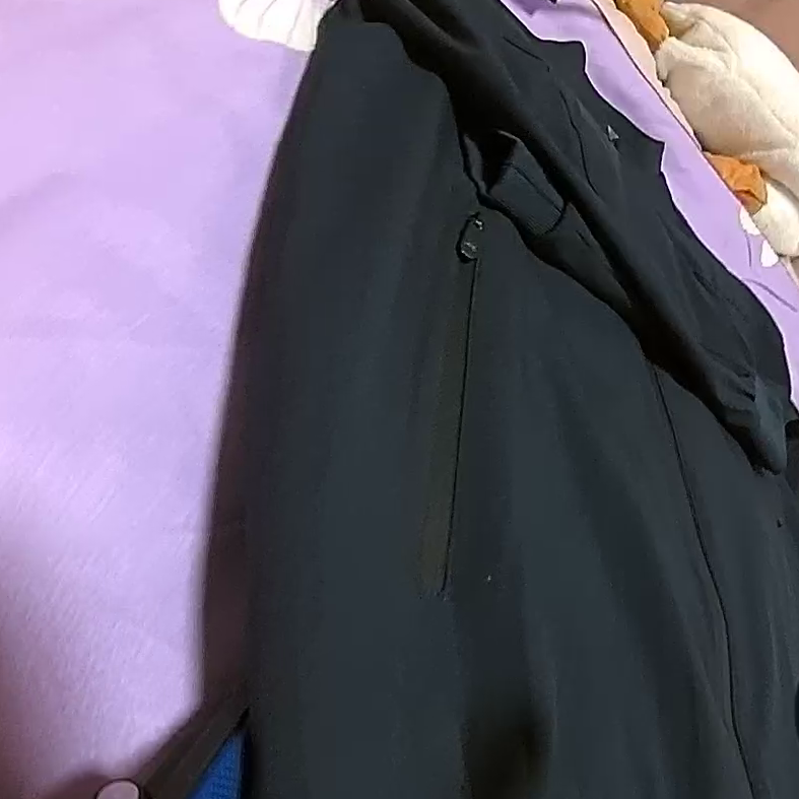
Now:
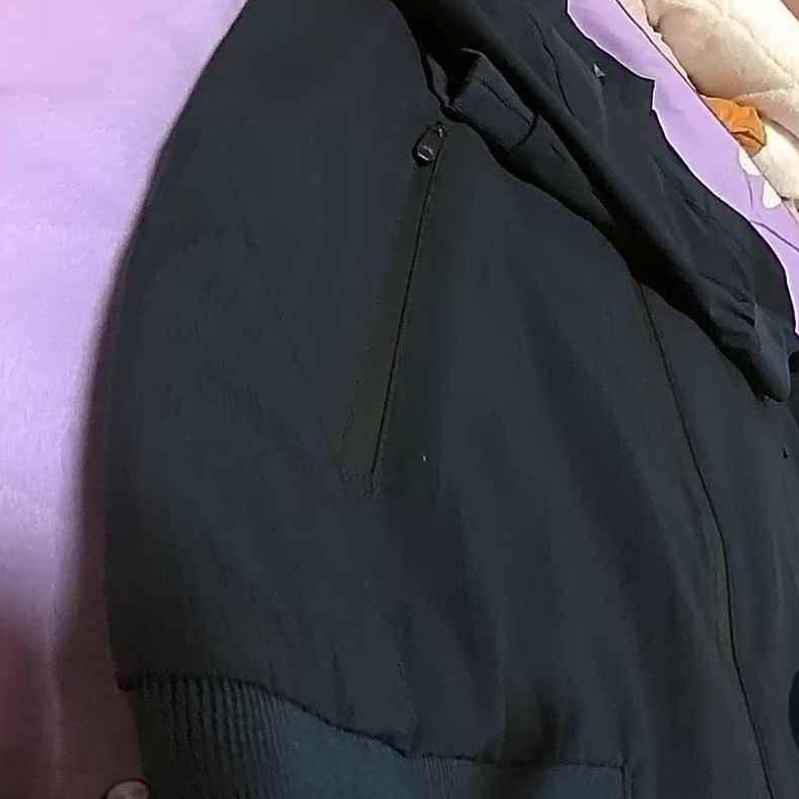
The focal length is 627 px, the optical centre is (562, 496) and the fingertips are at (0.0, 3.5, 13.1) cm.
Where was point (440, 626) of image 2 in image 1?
[500, 722]
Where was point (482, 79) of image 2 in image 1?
[518, 166]
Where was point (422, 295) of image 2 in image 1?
[474, 400]
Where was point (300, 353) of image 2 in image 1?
[375, 472]
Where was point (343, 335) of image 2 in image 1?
[409, 449]
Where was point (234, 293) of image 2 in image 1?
[314, 415]
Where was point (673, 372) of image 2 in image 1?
[683, 455]
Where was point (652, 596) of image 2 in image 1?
[669, 678]
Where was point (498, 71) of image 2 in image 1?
[532, 156]
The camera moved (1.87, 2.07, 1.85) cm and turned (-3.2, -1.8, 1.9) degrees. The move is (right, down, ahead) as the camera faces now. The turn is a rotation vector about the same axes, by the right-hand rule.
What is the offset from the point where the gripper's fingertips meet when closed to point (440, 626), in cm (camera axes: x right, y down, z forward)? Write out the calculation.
Same point in image 1: (500, 722)
Lens distortion: small
With the camera's turn undone = (500, 722) rotated by (3.2, 1.8, -1.9) degrees = (528, 684)
Parallax in x = 528 - 440 = 88 px
Pixels from centre = 528 - 562 = -34 px
Depth = (focal length * move right - pixels from centre * move ahead) / parallax = (627 * 1.87 - (-34) * 1.85) / 88 = (1172.49 - (-62.9)) / 88 = 1235.39 / 88 = 14.0 cm
Right of the camera = (x - centre x) * depth / focal length = (440 - 562) * 14.0 / 627 = -2.7 cm
Down from the camera = (y - centre y) * depth / focal length = (626 - 496) * 14.0 / 627 = 2.9 cm
Offset = (right, down, depth) - fingertips = (-2.7, 2.9, 14.0) - (0.0, 3.5, 13.1) = (-2.7, -0.6, 0.9) cm
Between the fingers? maybe
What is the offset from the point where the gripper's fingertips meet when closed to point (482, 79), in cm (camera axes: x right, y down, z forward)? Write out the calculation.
Same point in image 1: (518, 166)
Lens distortion: too large to triangulate
Depth by eye: about 24.0 cm
Right of the camera: about -3.7 cm
Down from the camera: about -19.2 cm
Offset = (right, down, depth) - fingertips = (-3.7, -19.2, 24.0) - (0.0, 3.5, 13.1) = (-3.7, -22.7, 10.9) cm
Between the fingers? no
